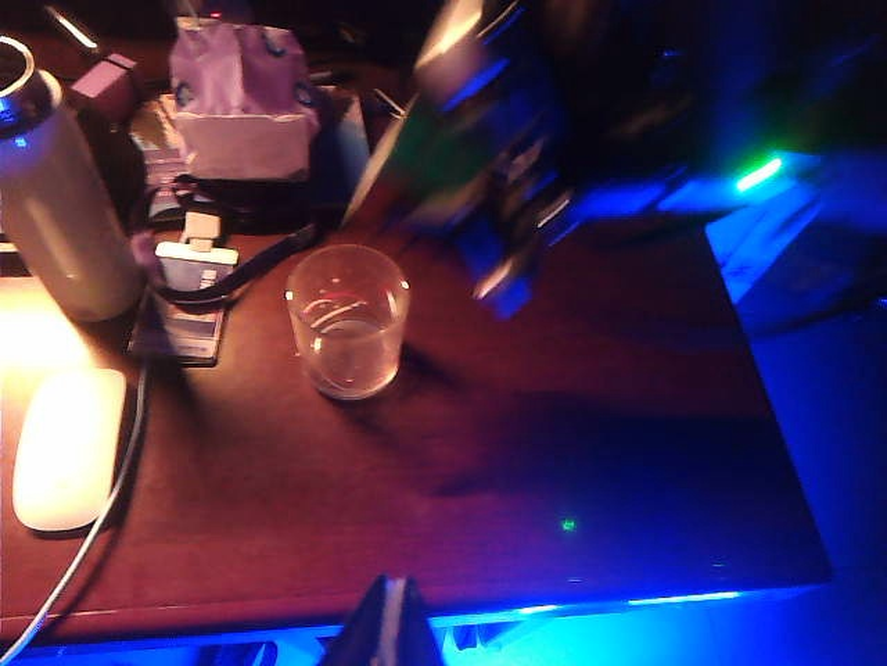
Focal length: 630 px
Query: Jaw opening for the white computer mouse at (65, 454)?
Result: ~6.0 cm
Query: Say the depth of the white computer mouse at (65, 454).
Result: ~41.0 cm
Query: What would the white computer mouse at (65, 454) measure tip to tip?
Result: ~11.3 cm
